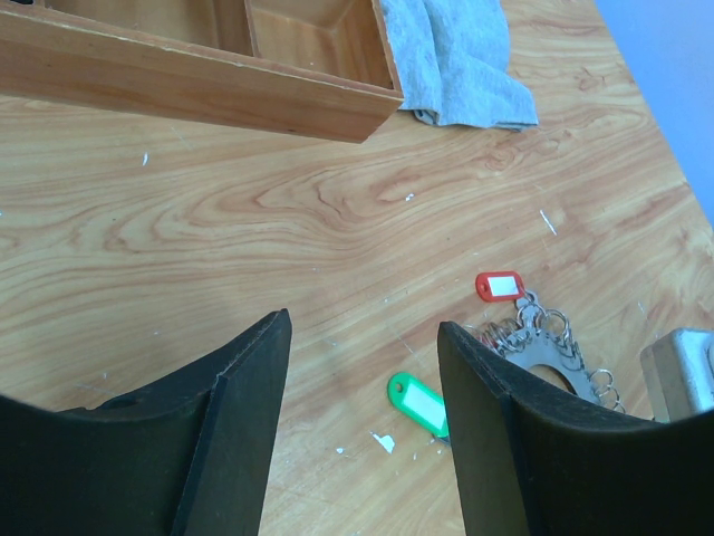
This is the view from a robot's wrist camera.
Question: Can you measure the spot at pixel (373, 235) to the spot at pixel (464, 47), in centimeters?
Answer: 20 cm

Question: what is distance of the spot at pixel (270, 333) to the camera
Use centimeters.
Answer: 12 cm

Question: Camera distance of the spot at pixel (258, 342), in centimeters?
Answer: 11 cm

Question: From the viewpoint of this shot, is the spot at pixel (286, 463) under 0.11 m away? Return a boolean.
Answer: false

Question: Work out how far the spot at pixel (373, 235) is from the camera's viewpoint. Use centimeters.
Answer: 28 cm

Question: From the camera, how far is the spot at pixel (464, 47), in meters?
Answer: 0.36 m

